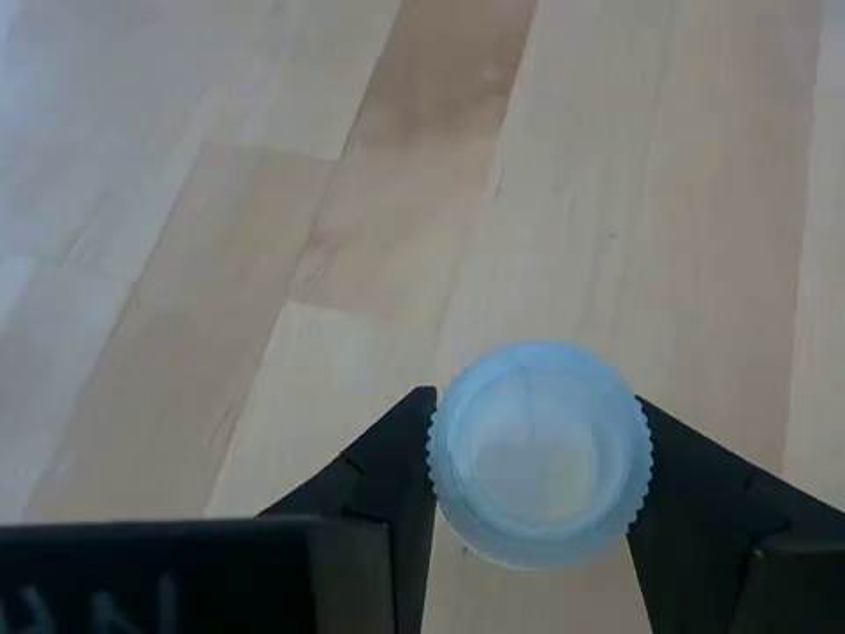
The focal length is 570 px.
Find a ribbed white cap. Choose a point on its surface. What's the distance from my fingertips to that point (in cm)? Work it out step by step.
Where the fingertips would meet: pixel (536, 422), depth ≈ 11.0 cm
Ribbed white cap: pixel (543, 453), depth ≈ 8.0 cm
Forward = object depth - fingertip depth = 8.0 - 11.0 = -3.0 cm
Right of the fingertips ≈ -0.2 cm
Down from the fingertips ≈ -0.1 cm
Distance = √(forward² + right² + down²) = √((-3.0)² + (-0.2)² + (-0.1)²) = 3.0 cm
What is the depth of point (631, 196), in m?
0.170
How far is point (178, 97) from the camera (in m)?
0.197
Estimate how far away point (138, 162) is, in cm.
18.8
